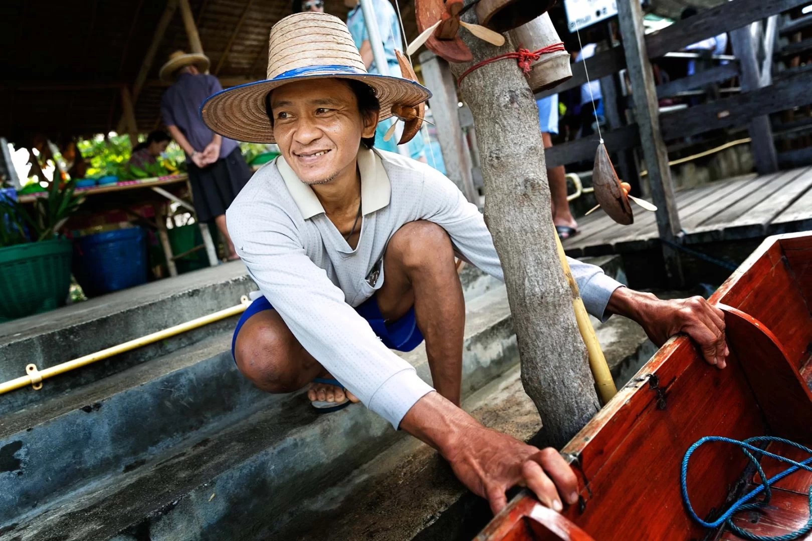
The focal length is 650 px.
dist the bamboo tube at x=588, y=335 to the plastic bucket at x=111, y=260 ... 2.71 m
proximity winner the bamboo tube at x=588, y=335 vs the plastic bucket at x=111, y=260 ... the bamboo tube
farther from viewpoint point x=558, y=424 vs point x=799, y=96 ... point x=799, y=96
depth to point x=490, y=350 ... 1.86 m
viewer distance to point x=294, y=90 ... 1.29 m
